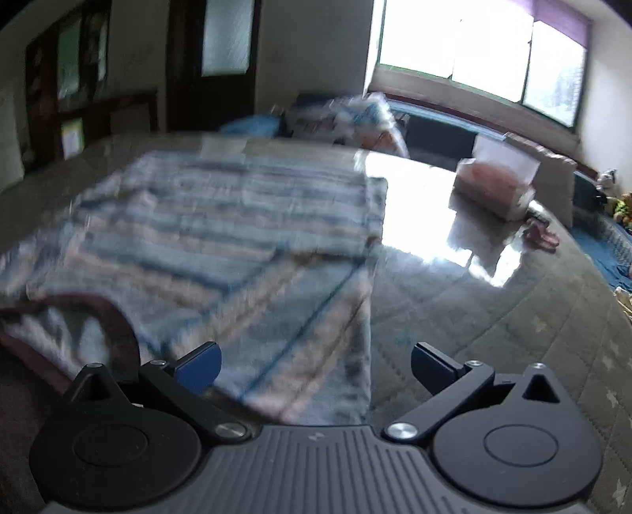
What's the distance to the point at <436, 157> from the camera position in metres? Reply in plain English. Around 1.613 metres.
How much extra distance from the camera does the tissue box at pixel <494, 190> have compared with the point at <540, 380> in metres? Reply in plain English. That's about 0.307 metres.
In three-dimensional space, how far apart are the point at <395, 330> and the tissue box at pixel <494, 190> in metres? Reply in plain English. Approximately 0.328 metres.
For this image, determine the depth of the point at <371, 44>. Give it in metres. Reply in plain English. Close to 1.470 metres.
